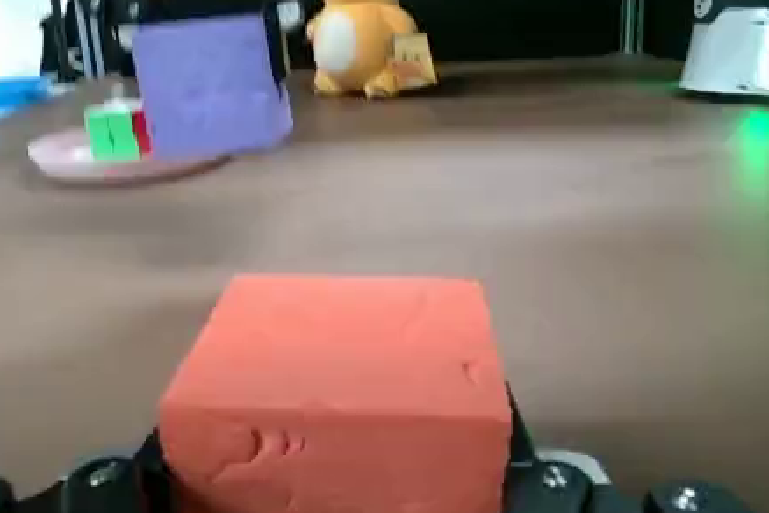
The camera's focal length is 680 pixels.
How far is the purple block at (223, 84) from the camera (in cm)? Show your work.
Actual span ≈ 7.7 cm
Edge pixels: (143, 96), (273, 77)
Span in pixels = √((273 − 143)² + (96 − 77)²) = 131 px
Depth = focal length × actual span ÷ span in pixels = 680 × 7.7 ÷ 131 = 40.0 cm
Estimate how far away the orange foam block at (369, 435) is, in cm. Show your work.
Actual span ≈ 5.8 cm
Edge pixels: (162, 435), (510, 435)
Span in pixels = 510 − 162 = 348 px
Depth = focal length × actual span ÷ span in pixels = 680 × 5.8 ÷ 348 = 11.3 cm
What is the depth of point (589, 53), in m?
1.517
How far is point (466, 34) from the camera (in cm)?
148.1
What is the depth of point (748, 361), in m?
0.257
